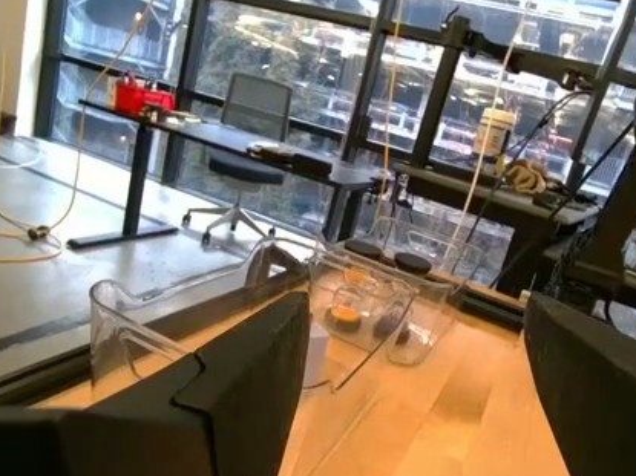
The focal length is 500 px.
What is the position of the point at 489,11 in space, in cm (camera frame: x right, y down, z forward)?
(116.9, -154.6, 323.4)

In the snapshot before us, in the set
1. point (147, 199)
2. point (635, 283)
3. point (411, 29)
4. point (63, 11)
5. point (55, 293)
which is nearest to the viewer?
point (635, 283)

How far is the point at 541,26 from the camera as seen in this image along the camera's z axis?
3.127 metres

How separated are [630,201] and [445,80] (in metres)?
0.826

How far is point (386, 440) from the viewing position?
0.419 m

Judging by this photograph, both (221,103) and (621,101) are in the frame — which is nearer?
(621,101)

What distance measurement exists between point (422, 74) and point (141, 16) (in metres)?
2.397

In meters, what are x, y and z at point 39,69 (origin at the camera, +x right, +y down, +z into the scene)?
(-2.534, -1.544, 4.753)

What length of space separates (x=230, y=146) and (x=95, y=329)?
2.024 metres

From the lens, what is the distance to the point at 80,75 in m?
4.651

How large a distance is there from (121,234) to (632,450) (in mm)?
3379

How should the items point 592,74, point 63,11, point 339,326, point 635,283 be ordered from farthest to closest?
1. point 63,11
2. point 592,74
3. point 635,283
4. point 339,326

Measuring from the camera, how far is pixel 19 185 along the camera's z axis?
12.236ft

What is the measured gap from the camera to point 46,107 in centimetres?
482.0

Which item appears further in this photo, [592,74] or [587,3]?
[587,3]

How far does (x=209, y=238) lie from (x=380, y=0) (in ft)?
6.817

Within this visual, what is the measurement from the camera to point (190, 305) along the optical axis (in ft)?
1.756

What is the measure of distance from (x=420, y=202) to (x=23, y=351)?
1560mm

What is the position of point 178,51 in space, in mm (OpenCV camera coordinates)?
(-1130, -1531, 4150)

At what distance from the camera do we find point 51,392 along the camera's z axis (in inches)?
15.18

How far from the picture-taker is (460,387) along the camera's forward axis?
0.534 m

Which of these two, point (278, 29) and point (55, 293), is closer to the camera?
point (55, 293)

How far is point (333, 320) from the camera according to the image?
2.005ft
